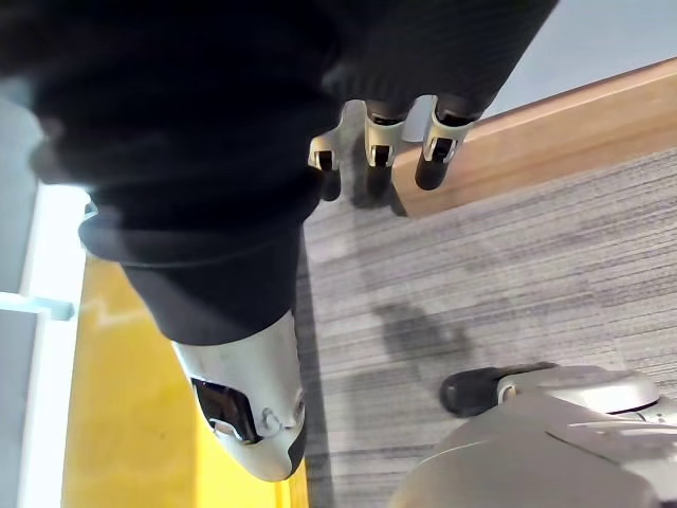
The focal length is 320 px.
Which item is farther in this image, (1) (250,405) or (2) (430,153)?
(2) (430,153)

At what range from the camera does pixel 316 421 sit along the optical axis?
608 mm

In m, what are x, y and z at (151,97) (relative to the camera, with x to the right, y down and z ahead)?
(-0.034, -0.032, 0.060)

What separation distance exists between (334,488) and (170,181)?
0.644 m

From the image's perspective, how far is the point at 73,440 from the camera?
537 millimetres

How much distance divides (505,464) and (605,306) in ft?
1.550

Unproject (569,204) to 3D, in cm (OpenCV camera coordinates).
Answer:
(39.6, -10.3, 53.7)

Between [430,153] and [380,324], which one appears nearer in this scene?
[430,153]

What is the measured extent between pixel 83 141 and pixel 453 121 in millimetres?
140

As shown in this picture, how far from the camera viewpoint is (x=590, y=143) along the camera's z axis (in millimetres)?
467

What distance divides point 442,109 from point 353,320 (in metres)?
0.511

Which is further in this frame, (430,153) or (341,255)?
(341,255)

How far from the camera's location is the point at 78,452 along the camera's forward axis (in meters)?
0.528

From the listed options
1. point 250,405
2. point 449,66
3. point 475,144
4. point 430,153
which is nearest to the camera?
point 449,66

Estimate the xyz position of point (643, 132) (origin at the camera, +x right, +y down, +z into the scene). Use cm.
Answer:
(45.3, -19.4, 46.1)

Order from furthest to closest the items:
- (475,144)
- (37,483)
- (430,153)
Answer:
(37,483)
(475,144)
(430,153)

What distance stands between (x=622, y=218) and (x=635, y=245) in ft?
0.150

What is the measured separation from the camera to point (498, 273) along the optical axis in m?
0.552

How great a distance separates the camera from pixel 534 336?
51.4 centimetres

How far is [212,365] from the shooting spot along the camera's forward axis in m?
0.109

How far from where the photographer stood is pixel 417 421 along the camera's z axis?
54.0 cm

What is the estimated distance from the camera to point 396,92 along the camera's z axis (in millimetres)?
102

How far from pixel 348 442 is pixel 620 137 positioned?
64.5 cm
